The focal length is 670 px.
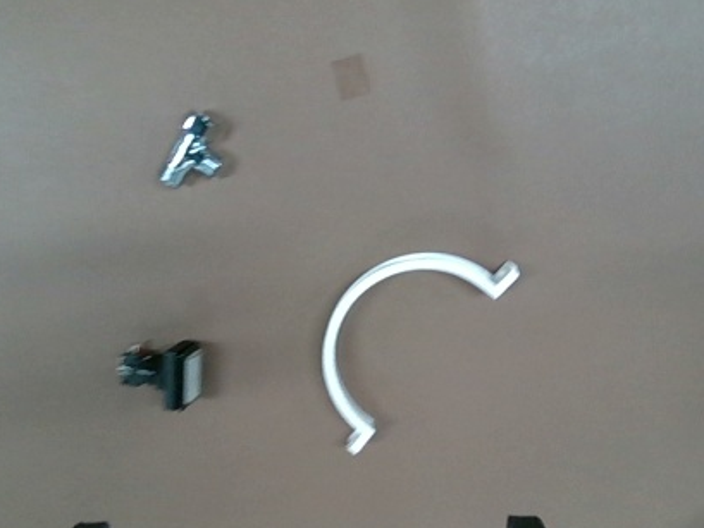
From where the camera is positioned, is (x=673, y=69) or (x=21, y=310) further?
(x=21, y=310)

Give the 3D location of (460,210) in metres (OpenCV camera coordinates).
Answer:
(0.085, -0.041, 0.523)

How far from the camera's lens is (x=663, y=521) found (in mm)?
574

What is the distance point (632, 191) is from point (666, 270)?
0.233 ft

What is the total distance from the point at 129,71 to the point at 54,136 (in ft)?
0.258

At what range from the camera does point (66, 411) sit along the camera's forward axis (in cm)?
56.0

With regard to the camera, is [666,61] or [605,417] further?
[605,417]

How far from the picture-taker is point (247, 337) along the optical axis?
1.789 ft

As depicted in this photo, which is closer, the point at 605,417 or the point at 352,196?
the point at 352,196

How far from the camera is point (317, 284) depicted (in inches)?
21.09

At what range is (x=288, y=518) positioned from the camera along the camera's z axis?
577 millimetres

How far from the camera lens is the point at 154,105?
1.673ft

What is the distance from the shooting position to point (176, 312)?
542 millimetres

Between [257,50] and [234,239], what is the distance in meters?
0.145

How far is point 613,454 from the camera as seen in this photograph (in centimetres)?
56.2

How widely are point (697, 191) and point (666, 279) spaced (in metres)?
0.072

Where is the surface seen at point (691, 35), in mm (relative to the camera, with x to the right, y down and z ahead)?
(252, -170, 495)

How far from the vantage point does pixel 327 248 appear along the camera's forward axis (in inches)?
20.86

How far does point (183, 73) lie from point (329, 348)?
23.9 cm

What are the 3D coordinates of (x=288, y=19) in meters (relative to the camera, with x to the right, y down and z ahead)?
(-0.047, -0.180, 0.496)

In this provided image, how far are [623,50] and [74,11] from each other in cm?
40.9
